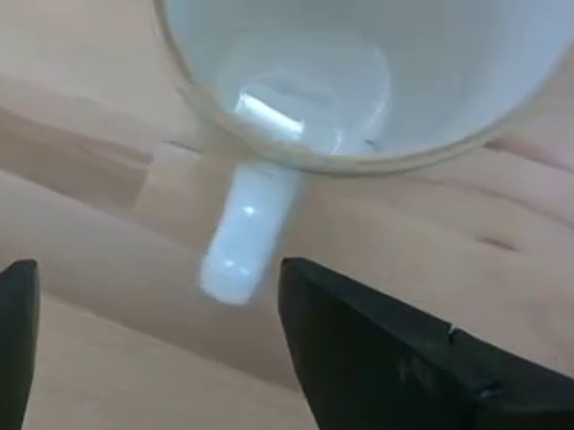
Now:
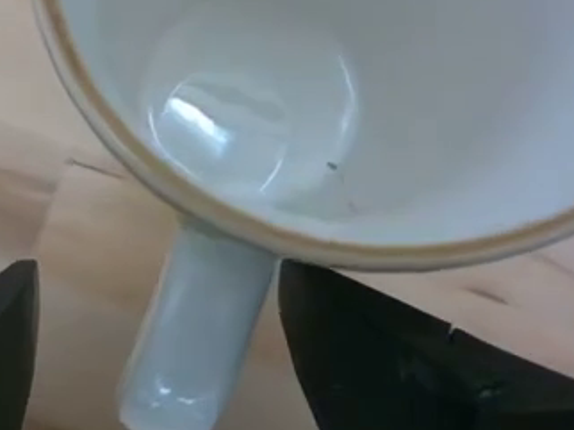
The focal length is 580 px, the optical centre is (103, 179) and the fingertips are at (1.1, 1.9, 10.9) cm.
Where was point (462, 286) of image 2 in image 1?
[478, 236]
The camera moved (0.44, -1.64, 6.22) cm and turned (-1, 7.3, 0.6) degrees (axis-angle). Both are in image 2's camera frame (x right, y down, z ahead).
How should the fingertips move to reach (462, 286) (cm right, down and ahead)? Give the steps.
In image 1: (478, 236)
Lens distortion: small
With the camera's turn undone = (478, 236) rotated by (1, -7.3, -0.6) degrees = (381, 219)
Parallax in x = 381 - 462 = -81 px
Pixels from centre = 381 - 103 = 278 px
Depth = (focal length · move right - pixels from centre · move ahead) / parallax = (580 · 0.44 - 278 · 6.22) / (-81) = (255.2 - 1729.16) / (-81) = -1473.96 / (-81) = 18.2 cm
Right of the camera = (x - centre x) · depth / focal length = (462 - 103) · 18.2 / 580 = 11.3 cm
Down from the camera = (y - centre y) · depth / focal length = (286 - 179) · 18.2 / 580 = 3.4 cm
Offset = (right, down, depth) - fingertips = (11.3, 3.4, 18.2) - (1.1, 1.9, 10.9) = (10.2, 1.5, 7.3) cm
If I closed now, would that point be between the fingertips? no
